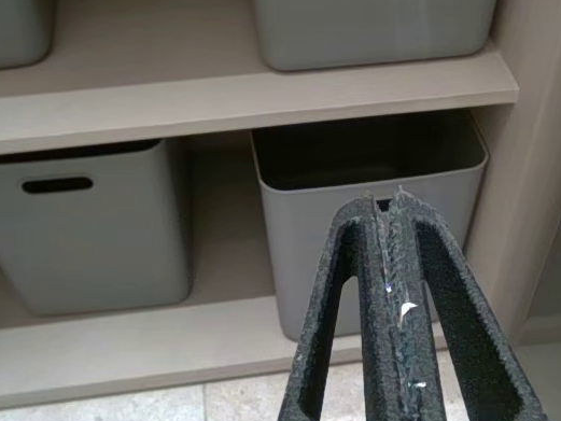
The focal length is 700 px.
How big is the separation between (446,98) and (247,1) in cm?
26.4

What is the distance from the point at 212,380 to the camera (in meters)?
0.952

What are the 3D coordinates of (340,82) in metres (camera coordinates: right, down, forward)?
(0.061, -0.126, 0.685)

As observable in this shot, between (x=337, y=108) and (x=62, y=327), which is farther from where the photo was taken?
(x=62, y=327)

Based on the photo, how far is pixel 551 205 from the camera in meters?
0.687

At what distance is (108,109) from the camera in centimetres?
67.1

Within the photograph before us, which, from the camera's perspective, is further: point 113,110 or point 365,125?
point 365,125

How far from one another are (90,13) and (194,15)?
4.49 inches

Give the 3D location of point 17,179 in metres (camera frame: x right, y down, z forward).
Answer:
(-0.292, -0.034, 0.796)

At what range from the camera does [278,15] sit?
64.6 centimetres

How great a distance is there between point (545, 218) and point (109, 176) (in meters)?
0.483

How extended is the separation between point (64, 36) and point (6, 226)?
243 millimetres

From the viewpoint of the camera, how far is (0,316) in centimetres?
99.4

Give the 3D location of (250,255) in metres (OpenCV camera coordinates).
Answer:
(-0.043, 0.068, 1.053)

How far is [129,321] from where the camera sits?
981 mm

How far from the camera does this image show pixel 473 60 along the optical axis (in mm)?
697

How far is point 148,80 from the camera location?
700 millimetres

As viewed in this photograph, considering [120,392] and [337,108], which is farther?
[120,392]

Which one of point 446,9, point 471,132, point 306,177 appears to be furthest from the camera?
point 306,177

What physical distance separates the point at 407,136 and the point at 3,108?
1.635 ft

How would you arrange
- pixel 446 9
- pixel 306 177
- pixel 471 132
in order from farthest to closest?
pixel 306 177, pixel 471 132, pixel 446 9

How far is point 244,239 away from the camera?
107.3cm

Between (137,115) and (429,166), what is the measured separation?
39.0cm
